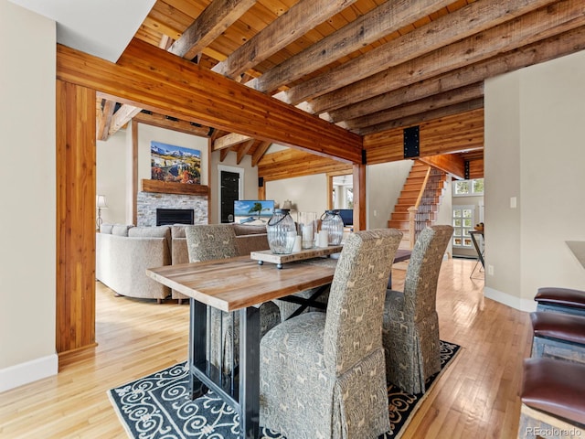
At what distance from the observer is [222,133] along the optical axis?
24.8 feet

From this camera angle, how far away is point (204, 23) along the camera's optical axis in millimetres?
2465

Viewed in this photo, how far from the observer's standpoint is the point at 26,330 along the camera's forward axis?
5.98ft

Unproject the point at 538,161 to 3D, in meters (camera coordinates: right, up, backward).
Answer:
(2.70, 0.64, -3.09)

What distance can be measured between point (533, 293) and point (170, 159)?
6984 mm

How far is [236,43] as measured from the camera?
9.95ft

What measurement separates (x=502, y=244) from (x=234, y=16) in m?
3.78

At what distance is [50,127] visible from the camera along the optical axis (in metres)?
1.95

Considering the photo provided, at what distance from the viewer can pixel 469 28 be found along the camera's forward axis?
8.06 ft

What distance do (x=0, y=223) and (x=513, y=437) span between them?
3.05 m

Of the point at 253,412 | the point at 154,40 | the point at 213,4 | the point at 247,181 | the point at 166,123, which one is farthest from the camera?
the point at 247,181

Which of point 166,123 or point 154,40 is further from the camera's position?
point 166,123

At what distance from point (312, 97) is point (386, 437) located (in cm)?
368

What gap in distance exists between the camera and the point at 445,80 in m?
3.66

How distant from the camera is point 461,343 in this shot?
2.36 meters

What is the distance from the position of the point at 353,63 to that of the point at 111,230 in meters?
4.02

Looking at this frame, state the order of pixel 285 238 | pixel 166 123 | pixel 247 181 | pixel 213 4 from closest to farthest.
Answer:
pixel 285 238
pixel 213 4
pixel 166 123
pixel 247 181

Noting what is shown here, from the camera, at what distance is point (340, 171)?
774cm

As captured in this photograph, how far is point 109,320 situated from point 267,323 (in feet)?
6.67

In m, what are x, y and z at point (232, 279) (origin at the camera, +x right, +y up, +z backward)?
(-0.29, -0.29, -1.34)

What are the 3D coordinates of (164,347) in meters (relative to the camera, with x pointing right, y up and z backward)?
(-1.05, -1.05, -2.31)

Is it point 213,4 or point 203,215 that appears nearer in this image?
point 213,4

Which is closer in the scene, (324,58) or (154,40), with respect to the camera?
(324,58)
